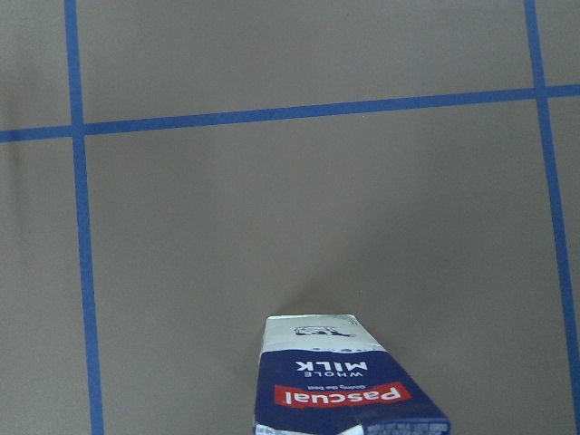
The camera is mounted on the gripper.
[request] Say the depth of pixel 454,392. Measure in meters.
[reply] Around 0.353 meters.
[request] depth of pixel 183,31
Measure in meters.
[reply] Around 0.362 meters.
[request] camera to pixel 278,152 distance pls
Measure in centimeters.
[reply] Around 35.9 centimeters.
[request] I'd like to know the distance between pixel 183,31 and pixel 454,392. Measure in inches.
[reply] Around 15.1 inches.
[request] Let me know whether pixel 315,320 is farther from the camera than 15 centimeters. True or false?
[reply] True.
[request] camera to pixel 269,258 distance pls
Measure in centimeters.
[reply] Around 35.5 centimeters.
